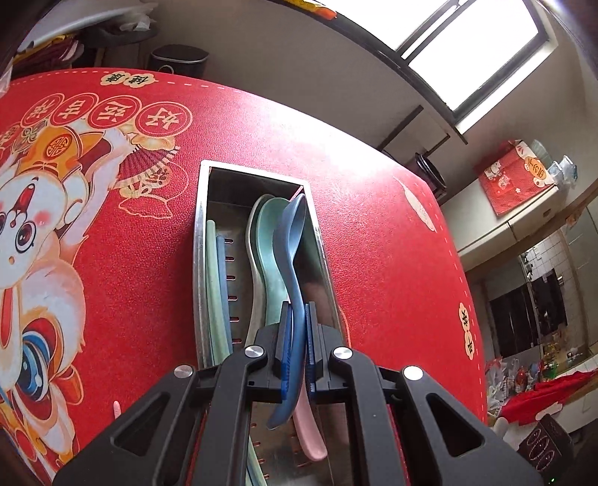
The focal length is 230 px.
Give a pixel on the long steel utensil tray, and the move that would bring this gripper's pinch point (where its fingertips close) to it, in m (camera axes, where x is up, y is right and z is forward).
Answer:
(200,262), offset (0.027, -0.054, -0.008)

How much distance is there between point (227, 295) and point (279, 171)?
0.514 feet

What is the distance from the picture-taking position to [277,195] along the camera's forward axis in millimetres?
202

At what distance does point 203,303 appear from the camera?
4.45 inches

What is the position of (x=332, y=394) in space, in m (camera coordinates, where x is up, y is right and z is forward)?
(-0.050, 0.012, 0.067)

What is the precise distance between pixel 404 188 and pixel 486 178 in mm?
1459

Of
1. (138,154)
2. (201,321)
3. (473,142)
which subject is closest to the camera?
(201,321)

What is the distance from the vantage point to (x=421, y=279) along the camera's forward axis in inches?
12.10

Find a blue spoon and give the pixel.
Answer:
(292, 254)

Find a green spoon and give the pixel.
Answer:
(267, 239)

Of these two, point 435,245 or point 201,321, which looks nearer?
point 201,321

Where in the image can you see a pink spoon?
(310, 434)

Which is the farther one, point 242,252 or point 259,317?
point 242,252

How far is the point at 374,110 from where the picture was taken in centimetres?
103.0

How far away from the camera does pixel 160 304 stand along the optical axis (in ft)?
0.439

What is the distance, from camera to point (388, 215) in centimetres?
33.5

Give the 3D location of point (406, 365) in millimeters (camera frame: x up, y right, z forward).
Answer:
(-132, 123, 216)

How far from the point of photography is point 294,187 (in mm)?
197

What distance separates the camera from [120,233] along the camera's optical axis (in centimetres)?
13.7

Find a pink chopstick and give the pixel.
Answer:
(117, 408)

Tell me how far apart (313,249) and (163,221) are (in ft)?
0.399

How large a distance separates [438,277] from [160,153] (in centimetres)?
43.4

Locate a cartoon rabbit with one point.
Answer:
(34,232)
